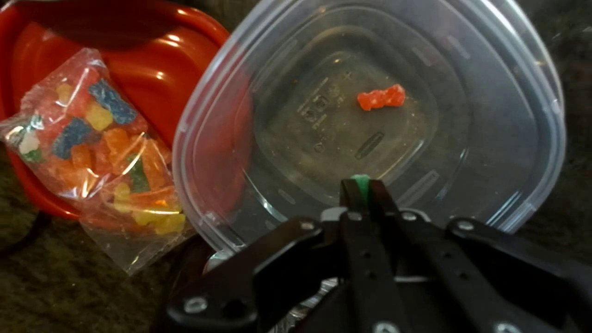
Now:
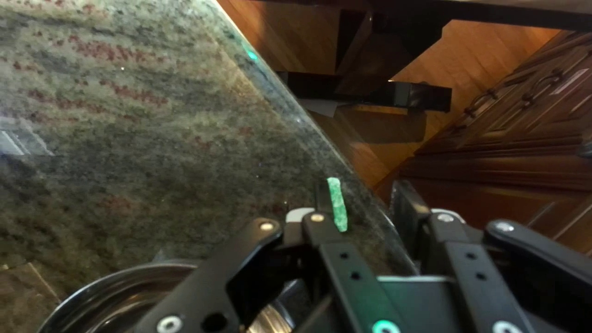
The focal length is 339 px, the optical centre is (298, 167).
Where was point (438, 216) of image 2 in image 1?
on the gripper
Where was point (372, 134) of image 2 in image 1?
out of view
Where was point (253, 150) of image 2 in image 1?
out of view
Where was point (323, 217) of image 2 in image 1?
moved
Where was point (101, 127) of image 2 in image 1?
out of view
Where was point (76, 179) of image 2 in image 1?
out of view
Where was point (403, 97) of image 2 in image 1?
out of view
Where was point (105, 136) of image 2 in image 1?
out of view
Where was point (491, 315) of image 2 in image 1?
on the gripper
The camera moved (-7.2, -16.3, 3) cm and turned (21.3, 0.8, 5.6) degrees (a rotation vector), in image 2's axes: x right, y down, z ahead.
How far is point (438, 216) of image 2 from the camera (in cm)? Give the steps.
Same point in image 1: it moves with the camera, so can't triangulate
Depth ≈ 13.5 cm
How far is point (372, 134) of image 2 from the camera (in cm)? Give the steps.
Same point in image 1: out of view, so can't triangulate
Depth ≈ 110.8 cm
